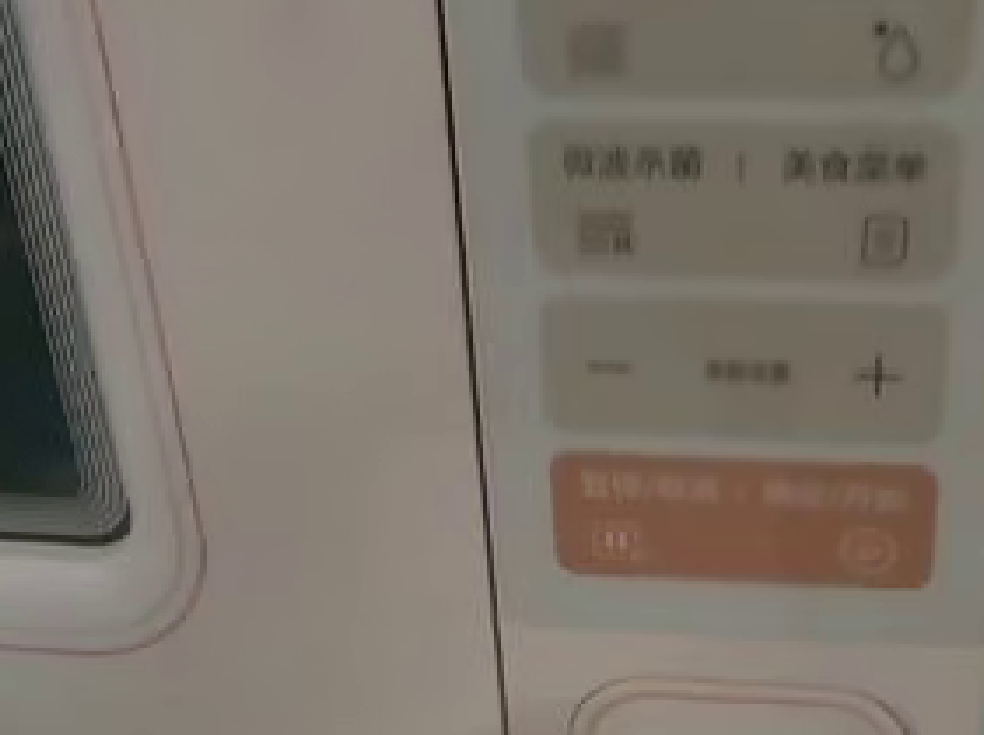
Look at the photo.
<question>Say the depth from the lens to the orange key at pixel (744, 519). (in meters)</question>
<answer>0.211 meters</answer>
